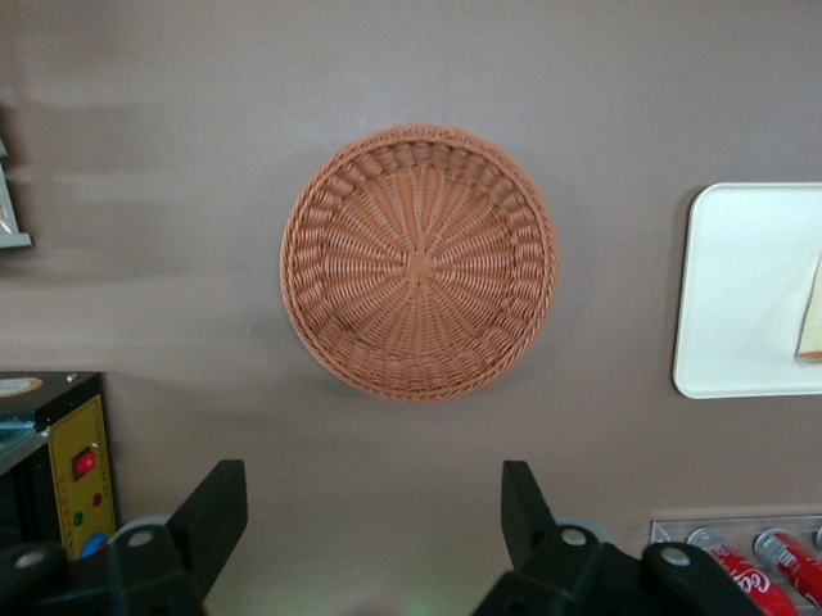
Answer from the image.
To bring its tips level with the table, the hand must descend 16.9 inches.
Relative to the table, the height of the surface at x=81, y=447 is 2.3 inches.
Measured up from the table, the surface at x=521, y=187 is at 2.0 inches.
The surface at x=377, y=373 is 1.5 inches above the table.
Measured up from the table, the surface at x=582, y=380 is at 0.0 inches.
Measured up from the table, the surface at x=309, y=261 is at 1.3 inches.
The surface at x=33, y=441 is 4.9 inches above the table.
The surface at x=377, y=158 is 1.6 inches above the table.
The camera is 22.8 inches above the table.
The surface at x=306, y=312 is 1.7 inches above the table.
